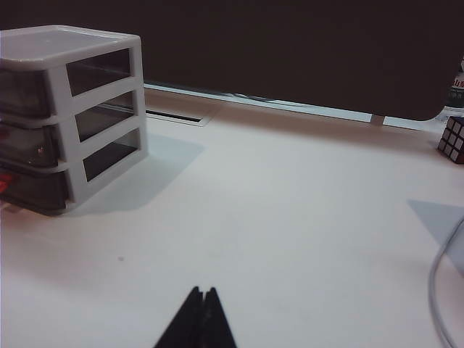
> Would the drawer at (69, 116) remain out ahead of the end effector after it moves 500mm forward?
[A] No
[B] Yes
A
> Say whether the arm needs to shift left or right to align with the drawer.
[A] left
[B] right
A
